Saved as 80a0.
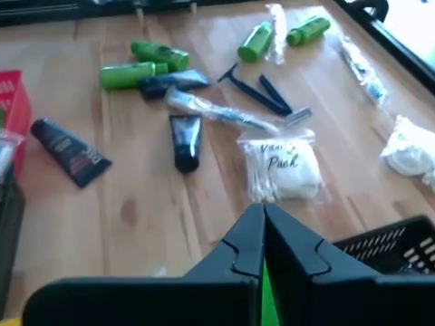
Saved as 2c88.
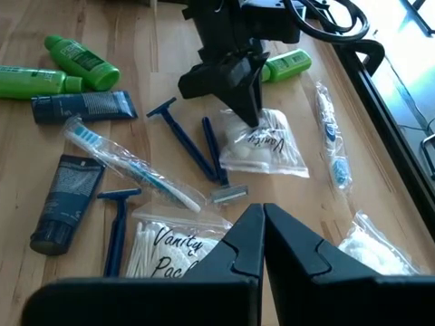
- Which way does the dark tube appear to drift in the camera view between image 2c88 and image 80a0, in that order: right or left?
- right
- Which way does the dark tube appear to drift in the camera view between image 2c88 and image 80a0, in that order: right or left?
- right
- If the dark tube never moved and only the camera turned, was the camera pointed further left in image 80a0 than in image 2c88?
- yes
